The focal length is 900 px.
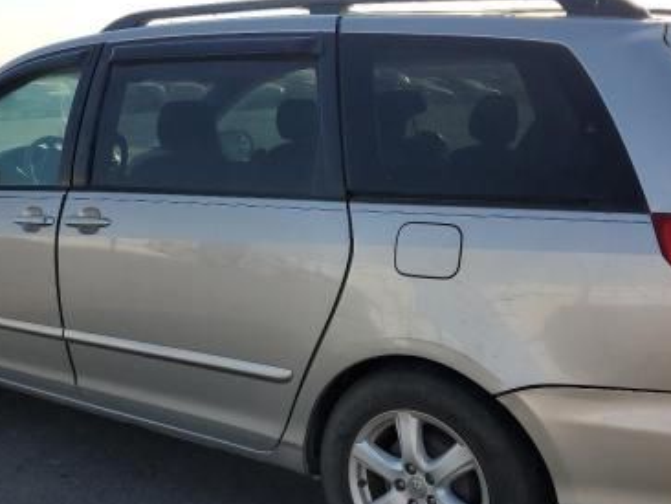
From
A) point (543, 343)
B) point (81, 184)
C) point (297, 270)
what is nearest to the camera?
point (543, 343)

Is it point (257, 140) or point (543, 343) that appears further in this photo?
point (257, 140)

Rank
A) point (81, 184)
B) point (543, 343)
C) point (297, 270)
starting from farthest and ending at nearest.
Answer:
point (81, 184)
point (297, 270)
point (543, 343)

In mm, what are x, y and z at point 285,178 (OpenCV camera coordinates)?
(-167, -241, 3017)

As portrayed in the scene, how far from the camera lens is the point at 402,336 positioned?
264 cm

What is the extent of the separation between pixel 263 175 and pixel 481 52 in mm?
835

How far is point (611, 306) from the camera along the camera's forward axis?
2337mm

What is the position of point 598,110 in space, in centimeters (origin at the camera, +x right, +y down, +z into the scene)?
(71, -38, 248)

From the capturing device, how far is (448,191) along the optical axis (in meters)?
2.66

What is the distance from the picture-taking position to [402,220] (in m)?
2.68

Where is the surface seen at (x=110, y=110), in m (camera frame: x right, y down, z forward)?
(-0.87, -0.54, 3.55)

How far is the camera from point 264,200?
119 inches

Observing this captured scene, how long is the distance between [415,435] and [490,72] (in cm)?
110

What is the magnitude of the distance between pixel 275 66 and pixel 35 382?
5.78ft

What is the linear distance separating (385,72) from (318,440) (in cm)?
123

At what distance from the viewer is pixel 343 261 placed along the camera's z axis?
2.76 meters

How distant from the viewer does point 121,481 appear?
3.71 m

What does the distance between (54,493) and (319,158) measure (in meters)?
1.80

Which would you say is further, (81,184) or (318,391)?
(81,184)

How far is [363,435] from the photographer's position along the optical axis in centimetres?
283

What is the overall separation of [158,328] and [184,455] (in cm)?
93

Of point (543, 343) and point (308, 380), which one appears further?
point (308, 380)

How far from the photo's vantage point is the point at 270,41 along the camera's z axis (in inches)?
124
